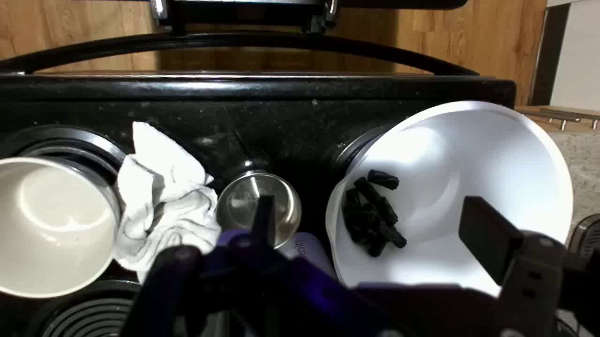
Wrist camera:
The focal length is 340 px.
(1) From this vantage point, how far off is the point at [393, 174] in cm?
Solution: 48.5 centimetres
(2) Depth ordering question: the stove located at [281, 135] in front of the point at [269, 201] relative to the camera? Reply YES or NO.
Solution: NO
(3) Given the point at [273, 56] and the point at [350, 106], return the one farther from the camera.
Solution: the point at [273, 56]
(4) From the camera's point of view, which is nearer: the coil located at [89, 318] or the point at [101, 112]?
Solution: the point at [101, 112]
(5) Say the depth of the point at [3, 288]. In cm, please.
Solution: 35.5 centimetres
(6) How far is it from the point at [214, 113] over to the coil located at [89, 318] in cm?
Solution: 33.2 centimetres
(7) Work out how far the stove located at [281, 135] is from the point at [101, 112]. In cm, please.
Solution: 21.4 centimetres
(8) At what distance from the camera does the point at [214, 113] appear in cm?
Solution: 42.5 centimetres
